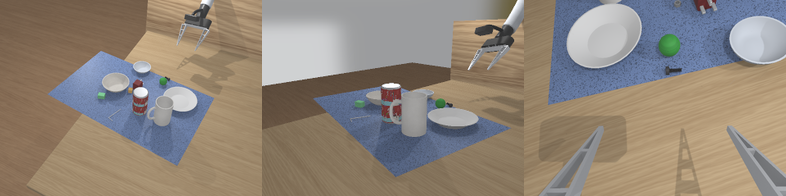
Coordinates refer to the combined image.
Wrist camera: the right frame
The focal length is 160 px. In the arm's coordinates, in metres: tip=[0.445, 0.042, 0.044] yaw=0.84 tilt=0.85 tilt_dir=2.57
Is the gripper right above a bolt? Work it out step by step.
Bolt: at (672, 70)
Spot straight below the gripper: (674, 142)
Error right in the picture ≈ 0.001 m
Error up in the picture ≈ 0.122 m
Picture right, in the arm's axes = (cos(yaw), sin(yaw)) = (cos(0.84), sin(0.84)) = (0.667, 0.745)
Picture up, in the arm's axes = (-sin(yaw), cos(yaw)) = (-0.745, 0.667)
Move = error right × picture right + error up × picture up = 0.001 × (0.667, 0.745) + 0.122 × (-0.745, 0.667) = (-0.090, 0.082) m
Target = tip + move = (0.445, 0.042) + (-0.090, 0.082) = (0.355, 0.124) m
Distance to move = √((-0.090)² + 0.082²) = 0.122 m
Lined up (within 0.02 m)? 0.122 ≥ 0.02, so no
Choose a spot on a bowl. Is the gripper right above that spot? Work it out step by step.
Bowl: at (759, 40)
Spot straight below the gripper: (674, 142)
Error right in the picture ≈ 0.156 m
Error up in the picture ≈ 0.171 m
Picture right, in the arm's axes = (cos(yaw), sin(yaw)) = (cos(0.84), sin(0.84)) = (0.667, 0.745)
Picture up, in the arm's axes = (-sin(yaw), cos(yaw)) = (-0.745, 0.667)
Move = error right × picture right + error up × picture up = 0.156 × (0.667, 0.745) + 0.171 × (-0.745, 0.667) = (-0.023, 0.230) m
Target = tip + move = (0.445, 0.042) + (-0.023, 0.230) = (0.422, 0.272) m
Distance to move = √((-0.023)² + 0.230²) = 0.231 m
Lined up (within 0.02 m)? 0.231 ≥ 0.02, so no
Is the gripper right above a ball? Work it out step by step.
Ball: at (669, 45)
Spot straight below the gripper: (674, 142)
Error right in the picture ≈ -0.001 m
Error up in the picture ≈ 0.157 m
Picture right, in the arm's axes = (cos(yaw), sin(yaw)) = (cos(0.84), sin(0.84)) = (0.667, 0.745)
Picture up, in the arm's axes = (-sin(yaw), cos(yaw)) = (-0.745, 0.667)
Move = error right × picture right + error up × picture up = -0.001 × (0.667, 0.745) + 0.157 × (-0.745, 0.667) = (-0.118, 0.104) m
Target = tip + move = (0.445, 0.042) + (-0.118, 0.104) = (0.327, 0.146) m
Distance to move = √((-0.118)² + 0.104²) = 0.157 m
Lined up (within 0.02 m)? 0.157 ≥ 0.02, so no
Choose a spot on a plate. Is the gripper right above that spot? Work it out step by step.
Plate: at (604, 35)
Spot straight below the gripper: (674, 142)
Error right in the picture ≈ -0.140 m
Error up in the picture ≈ 0.222 m
Picture right, in the arm's axes = (cos(yaw), sin(yaw)) = (cos(0.84), sin(0.84)) = (0.667, 0.745)
Picture up, in the arm's axes = (-sin(yaw), cos(yaw)) = (-0.745, 0.667)
Move = error right × picture right + error up × picture up = -0.140 × (0.667, 0.745) + 0.222 × (-0.745, 0.667) = (-0.259, 0.044) m
Target = tip + move = (0.445, 0.042) + (-0.259, 0.044) = (0.186, 0.086) m
Distance to move = √((-0.259)² + 0.044²) = 0.263 m
Lined up (within 0.02 m)? 0.263 ≥ 0.02, so no
